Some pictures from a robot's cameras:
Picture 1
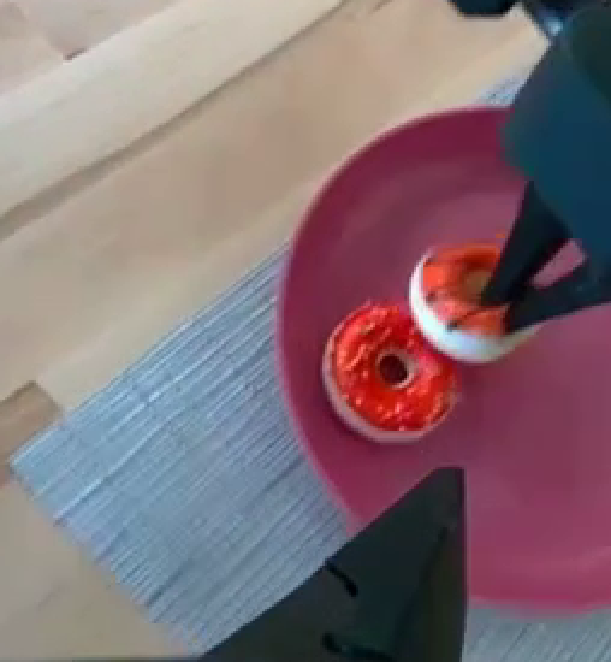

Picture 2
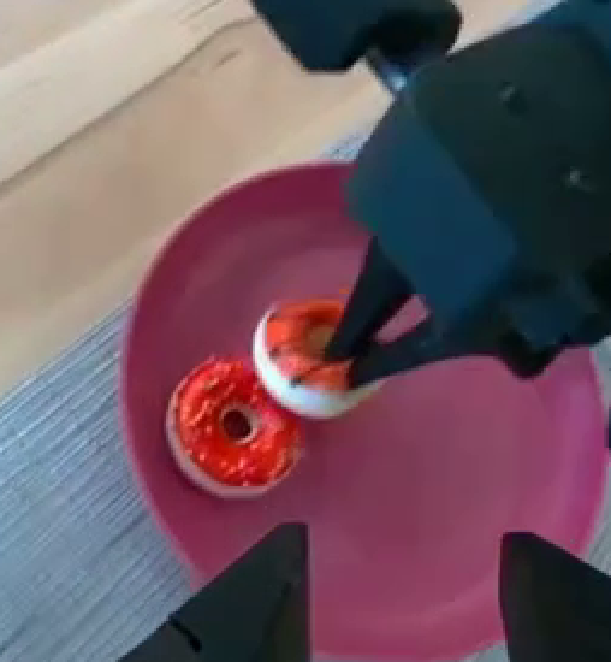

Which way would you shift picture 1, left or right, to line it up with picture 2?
left
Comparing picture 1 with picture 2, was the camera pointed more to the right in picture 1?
no
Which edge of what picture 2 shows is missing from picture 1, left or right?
right
